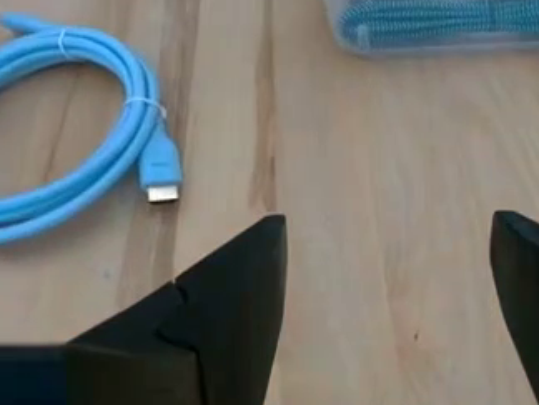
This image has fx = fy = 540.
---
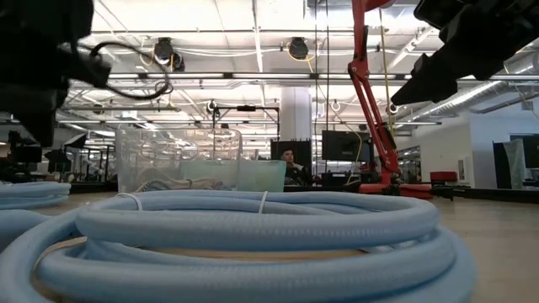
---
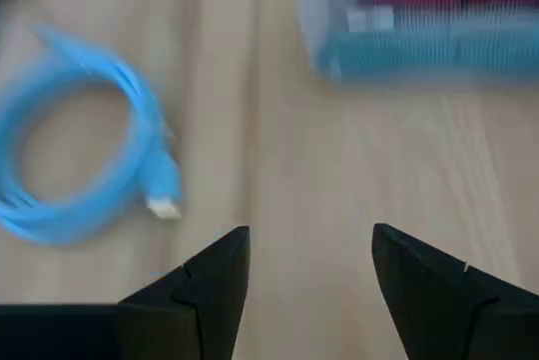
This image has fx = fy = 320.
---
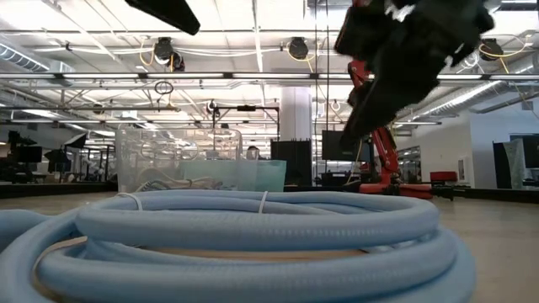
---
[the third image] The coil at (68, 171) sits 19.7 centimetres from the gripper's fingertips.
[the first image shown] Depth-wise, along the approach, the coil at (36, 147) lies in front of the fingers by 17.7 centimetres.
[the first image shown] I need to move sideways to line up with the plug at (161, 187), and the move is 9.5 centimetres left.
